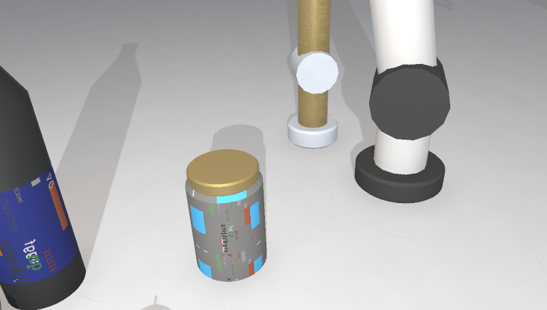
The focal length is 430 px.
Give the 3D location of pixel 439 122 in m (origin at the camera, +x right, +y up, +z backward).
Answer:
(0.221, 0.043, -0.577)

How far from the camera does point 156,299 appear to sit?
0.494 metres

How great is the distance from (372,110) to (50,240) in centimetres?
42.4

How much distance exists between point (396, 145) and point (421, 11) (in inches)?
7.33

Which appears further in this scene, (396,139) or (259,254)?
(396,139)

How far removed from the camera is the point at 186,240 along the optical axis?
1.916 feet

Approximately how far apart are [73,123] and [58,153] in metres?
0.138

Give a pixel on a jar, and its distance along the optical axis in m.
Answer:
(227, 214), 0.460 m

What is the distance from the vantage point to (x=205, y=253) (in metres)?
0.496

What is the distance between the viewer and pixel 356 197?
65.9cm

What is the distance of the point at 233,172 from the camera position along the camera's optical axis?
1.533ft

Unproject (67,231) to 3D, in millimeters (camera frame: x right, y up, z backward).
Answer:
(-232, -87, -490)

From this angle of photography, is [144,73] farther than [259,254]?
Yes

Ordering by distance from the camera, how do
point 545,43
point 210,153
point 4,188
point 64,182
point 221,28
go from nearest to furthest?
point 4,188 → point 210,153 → point 64,182 → point 545,43 → point 221,28

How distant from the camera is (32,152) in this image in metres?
0.427

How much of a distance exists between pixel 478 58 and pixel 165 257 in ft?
3.551

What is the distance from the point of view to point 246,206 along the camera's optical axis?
1.529 feet

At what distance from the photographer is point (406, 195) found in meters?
0.629
